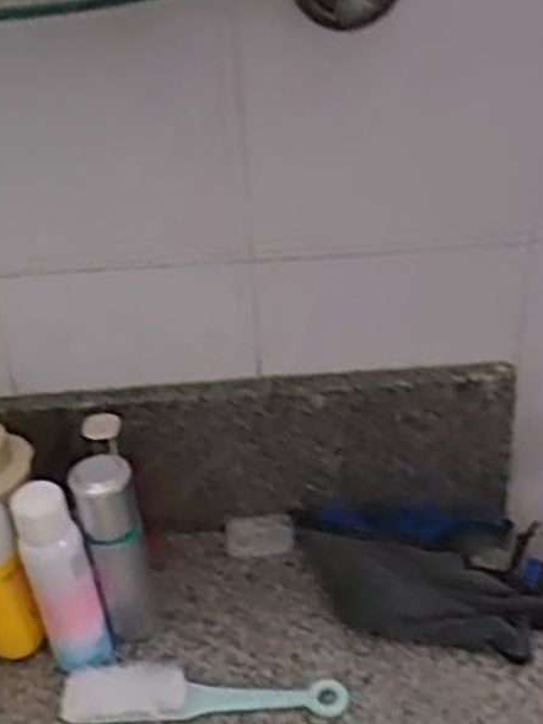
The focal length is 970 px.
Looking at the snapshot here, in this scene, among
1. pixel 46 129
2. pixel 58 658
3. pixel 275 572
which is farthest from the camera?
pixel 275 572

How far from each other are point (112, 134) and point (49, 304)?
0.150 meters

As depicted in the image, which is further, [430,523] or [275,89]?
[430,523]

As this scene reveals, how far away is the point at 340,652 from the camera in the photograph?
2.437 feet

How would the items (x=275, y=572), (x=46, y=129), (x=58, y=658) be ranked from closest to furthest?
(x=46, y=129)
(x=58, y=658)
(x=275, y=572)

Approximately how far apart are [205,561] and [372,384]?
215 mm

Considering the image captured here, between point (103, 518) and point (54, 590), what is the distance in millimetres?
64

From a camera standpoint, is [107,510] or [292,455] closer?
[107,510]

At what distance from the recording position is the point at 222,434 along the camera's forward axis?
0.787 meters

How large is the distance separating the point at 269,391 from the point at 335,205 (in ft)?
0.499

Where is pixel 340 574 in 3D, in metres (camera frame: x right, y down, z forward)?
(0.054, 0.169, 0.774)

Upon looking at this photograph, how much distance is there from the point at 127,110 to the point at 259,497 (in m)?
0.346

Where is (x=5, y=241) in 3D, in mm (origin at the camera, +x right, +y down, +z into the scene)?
(-197, -89, 705)

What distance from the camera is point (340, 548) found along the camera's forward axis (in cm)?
78.5

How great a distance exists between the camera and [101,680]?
2.335ft

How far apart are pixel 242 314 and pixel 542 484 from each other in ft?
0.977

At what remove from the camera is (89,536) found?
0.695m

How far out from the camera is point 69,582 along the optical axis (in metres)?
0.688

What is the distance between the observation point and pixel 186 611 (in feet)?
2.560

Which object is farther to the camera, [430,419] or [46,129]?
[430,419]

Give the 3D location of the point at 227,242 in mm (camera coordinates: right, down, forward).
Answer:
(-33, -88, 715)

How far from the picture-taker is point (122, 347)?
77.7 centimetres

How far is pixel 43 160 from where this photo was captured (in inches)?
26.59
